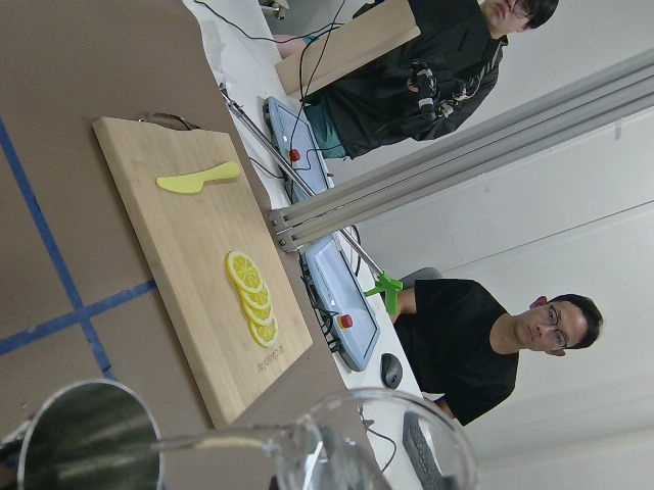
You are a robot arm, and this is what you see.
### Which one is farther, camera-wise: pixel <494, 194> or pixel <264, 247>?
pixel <494, 194>

